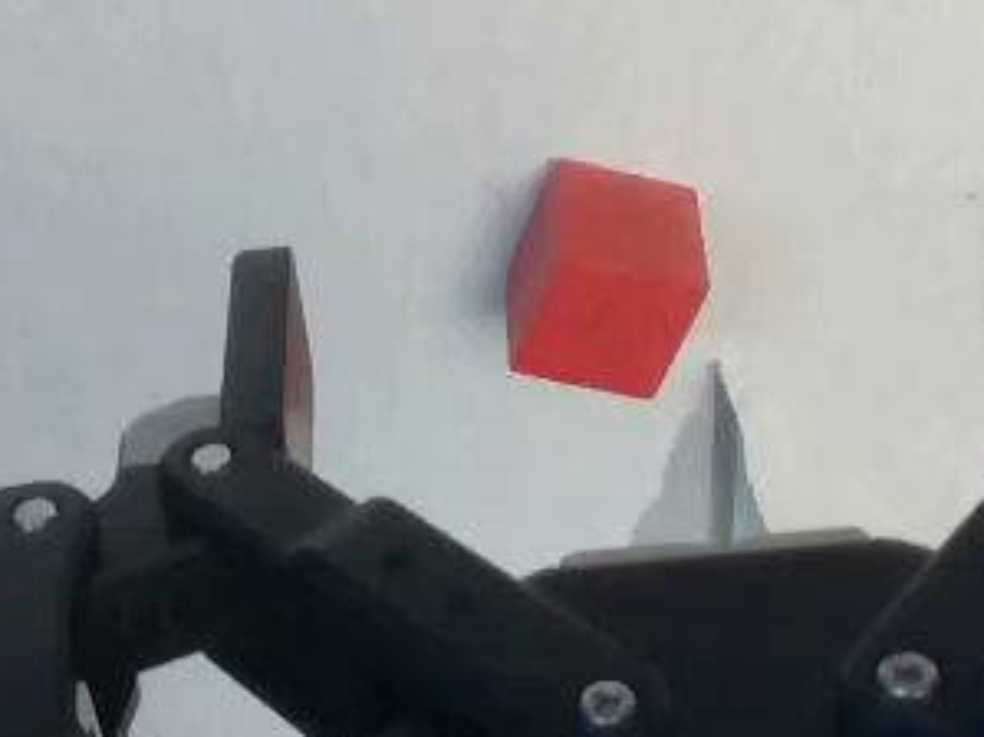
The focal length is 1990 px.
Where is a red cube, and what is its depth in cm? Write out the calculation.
Location: (603, 281)
Edge pixels: (574, 385), (623, 173)
Apparent span = sqrt((623 - 574)**2 + (385 - 173)**2) = 218 px
Real span ~ 6.8 cm
Depth = focal length * real span / apparent span = 1990 * 6.8 / 218 = 62.1 cm
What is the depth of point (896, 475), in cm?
73.0
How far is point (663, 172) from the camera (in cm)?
63.2
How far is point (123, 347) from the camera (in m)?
0.689
